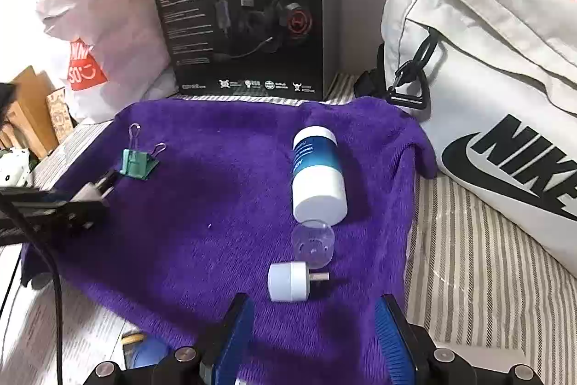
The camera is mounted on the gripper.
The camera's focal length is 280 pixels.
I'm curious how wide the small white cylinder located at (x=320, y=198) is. about 3.3 cm
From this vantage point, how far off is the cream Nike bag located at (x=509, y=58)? about 13.7 cm
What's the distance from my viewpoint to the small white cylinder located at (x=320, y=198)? about 17.6 cm
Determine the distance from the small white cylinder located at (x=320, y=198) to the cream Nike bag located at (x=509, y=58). about 17.1 cm
